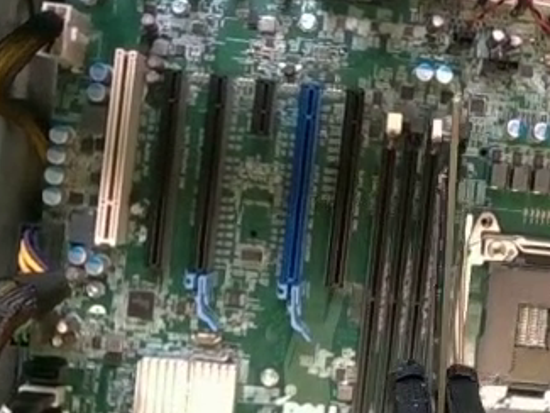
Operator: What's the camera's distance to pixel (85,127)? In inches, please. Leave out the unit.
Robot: 12.5
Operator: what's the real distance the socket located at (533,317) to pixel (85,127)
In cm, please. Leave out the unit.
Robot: 22.4
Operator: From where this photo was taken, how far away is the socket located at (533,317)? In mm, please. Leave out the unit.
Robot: 298
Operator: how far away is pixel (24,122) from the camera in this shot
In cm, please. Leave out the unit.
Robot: 30.4
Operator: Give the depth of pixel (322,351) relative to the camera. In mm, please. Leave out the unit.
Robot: 309
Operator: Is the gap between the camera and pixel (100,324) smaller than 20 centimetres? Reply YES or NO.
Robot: NO
